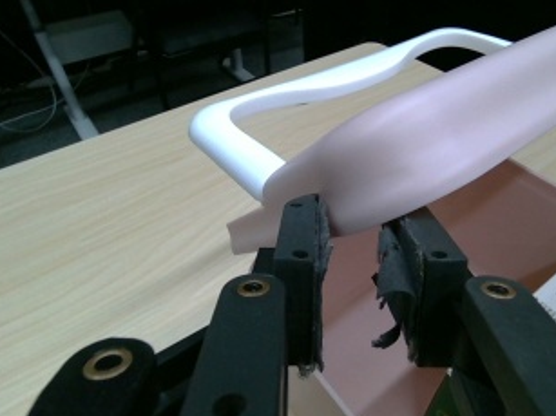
point (462, 339) distance to camera:
7.3 cm
point (49, 319) distance to camera:
35.4 cm
point (58, 364) distance to camera:
32.5 cm
